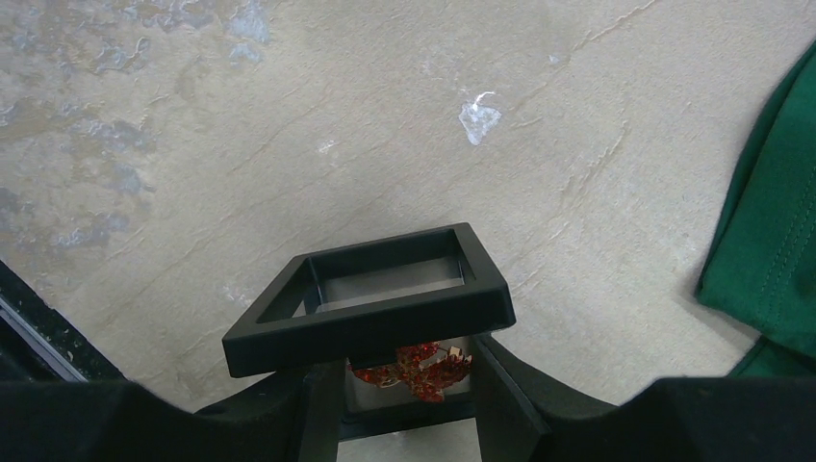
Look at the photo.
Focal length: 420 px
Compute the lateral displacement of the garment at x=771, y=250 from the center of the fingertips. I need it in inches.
Roughly 5.4 in to the right.
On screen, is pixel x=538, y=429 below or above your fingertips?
In the camera image, pixel x=538, y=429 is below the fingertips.
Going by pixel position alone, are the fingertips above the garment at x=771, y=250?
No.
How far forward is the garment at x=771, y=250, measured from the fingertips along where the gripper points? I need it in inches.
Approximately 1.1 in.
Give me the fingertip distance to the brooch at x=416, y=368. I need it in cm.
Around 1.0 cm, I'd say.
